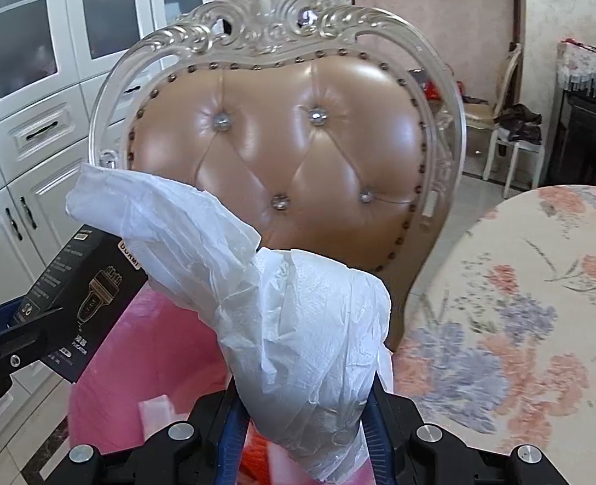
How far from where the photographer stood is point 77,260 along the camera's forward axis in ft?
0.470

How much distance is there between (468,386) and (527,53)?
2.608m

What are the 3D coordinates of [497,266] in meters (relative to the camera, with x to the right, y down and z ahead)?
(0.230, 0.022, 0.341)

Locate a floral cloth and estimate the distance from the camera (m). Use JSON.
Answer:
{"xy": [577, 336], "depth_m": 0.246}

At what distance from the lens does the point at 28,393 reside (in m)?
0.928

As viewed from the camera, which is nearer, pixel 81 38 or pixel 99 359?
pixel 99 359

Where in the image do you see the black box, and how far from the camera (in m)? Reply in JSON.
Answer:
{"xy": [84, 297], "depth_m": 0.139}

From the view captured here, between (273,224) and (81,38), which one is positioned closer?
(273,224)

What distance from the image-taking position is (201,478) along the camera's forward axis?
0.059m

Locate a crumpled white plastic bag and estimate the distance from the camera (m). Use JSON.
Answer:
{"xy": [292, 330], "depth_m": 0.085}

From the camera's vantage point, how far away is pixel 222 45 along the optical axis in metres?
0.409

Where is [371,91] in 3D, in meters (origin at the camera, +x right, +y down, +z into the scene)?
(0.096, -0.203, 0.412)

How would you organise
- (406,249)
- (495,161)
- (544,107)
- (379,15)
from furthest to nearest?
(495,161) → (544,107) → (406,249) → (379,15)

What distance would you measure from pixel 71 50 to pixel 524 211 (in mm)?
1364

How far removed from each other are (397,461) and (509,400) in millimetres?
218

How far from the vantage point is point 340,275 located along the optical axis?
10.1cm

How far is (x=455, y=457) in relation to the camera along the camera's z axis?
58 millimetres

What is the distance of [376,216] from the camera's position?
476 mm

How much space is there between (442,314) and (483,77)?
378.6 centimetres

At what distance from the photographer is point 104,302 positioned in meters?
0.148
